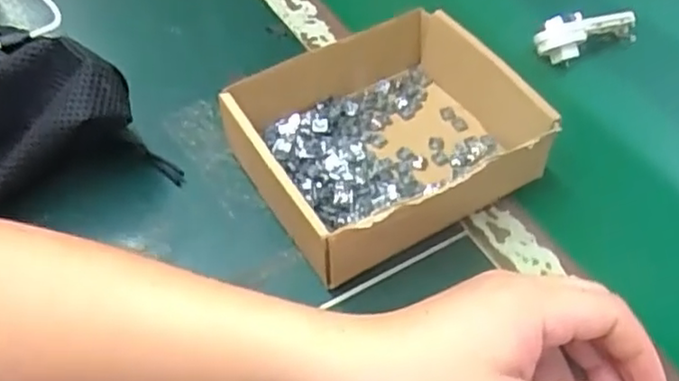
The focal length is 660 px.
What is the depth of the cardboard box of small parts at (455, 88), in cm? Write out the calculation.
Endpoints: (265, 204), (513, 70)
Physical span ≈ 18.4 cm
Apparent span = √((513 − 265)² + (204 − 70)²) = 282 px
Depth = focal length × physical span / apparent span = 660 × 18.4 / 282 = 43.1 cm
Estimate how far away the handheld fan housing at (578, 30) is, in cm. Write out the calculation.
Endpoints: (535, 47), (635, 15)
Physical span ≈ 8.6 cm
Apparent span = √((635 − 535)² + (47 − 15)²) = 105 px
Depth = focal length × physical span / apparent span = 660 × 8.6 / 105 = 54.1 cm
